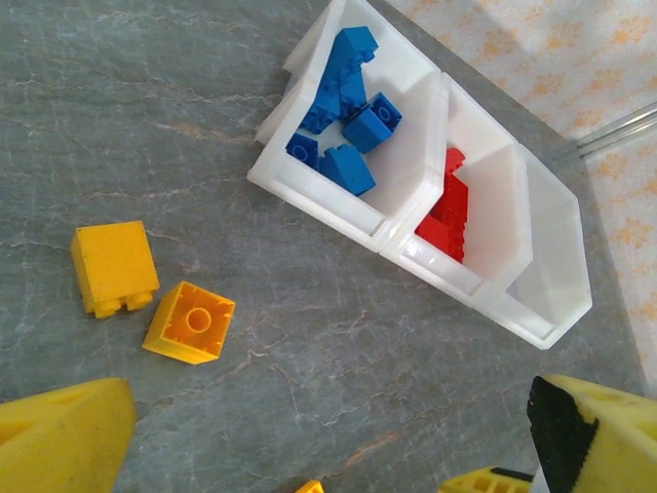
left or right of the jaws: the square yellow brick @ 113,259 left
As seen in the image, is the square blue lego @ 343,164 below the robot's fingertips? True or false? false
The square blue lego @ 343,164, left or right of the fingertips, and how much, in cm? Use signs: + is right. +1.1
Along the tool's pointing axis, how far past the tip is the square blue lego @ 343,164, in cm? 24.8
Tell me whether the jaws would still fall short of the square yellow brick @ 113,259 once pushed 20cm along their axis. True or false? false
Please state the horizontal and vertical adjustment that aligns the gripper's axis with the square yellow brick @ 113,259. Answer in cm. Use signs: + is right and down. [-10.9, +2.2]
